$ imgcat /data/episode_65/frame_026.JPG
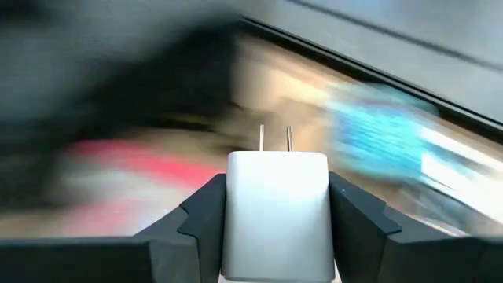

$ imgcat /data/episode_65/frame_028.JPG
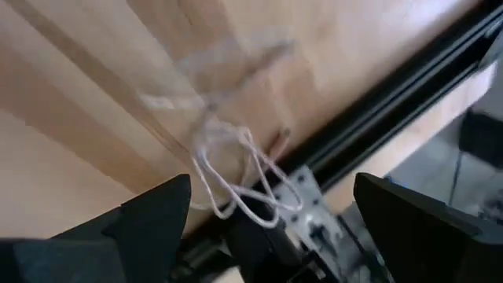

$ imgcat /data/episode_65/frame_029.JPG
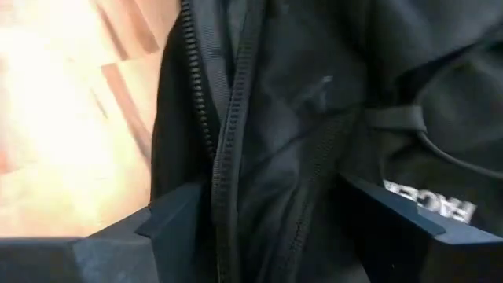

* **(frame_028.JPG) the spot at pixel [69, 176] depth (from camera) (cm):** 16.9
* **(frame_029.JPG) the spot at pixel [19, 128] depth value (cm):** 14.7
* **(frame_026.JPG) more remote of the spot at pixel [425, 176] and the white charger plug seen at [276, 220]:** spot at pixel [425, 176]
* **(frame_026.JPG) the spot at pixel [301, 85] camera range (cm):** 40.8
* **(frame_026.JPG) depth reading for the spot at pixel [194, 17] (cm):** 34.3
